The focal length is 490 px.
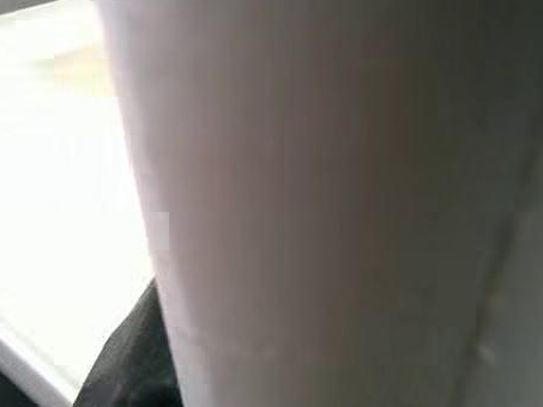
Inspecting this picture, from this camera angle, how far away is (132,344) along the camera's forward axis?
0.213 ft

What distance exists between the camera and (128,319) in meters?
0.075

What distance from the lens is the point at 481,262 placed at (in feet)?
0.176

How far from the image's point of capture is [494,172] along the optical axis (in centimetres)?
4.9

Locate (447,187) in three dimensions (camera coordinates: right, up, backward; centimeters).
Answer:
(1.8, 0.2, -4.9)

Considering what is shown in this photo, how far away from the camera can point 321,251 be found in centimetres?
5.3

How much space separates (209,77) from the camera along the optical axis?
0.169 feet

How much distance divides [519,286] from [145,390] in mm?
47

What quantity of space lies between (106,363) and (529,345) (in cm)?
5.6

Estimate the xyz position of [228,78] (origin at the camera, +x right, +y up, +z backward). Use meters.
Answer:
(-0.004, 0.013, -0.050)

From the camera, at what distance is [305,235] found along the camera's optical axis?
5.3 cm

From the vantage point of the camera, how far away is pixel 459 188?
49 millimetres

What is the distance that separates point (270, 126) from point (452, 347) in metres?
0.034

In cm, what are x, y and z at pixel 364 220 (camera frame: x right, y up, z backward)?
(1.0, -0.2, -5.1)

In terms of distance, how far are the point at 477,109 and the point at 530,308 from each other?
0.095 ft

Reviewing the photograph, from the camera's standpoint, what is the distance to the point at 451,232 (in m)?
0.051

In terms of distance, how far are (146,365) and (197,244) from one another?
1.6 cm

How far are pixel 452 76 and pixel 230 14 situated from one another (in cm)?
2.3
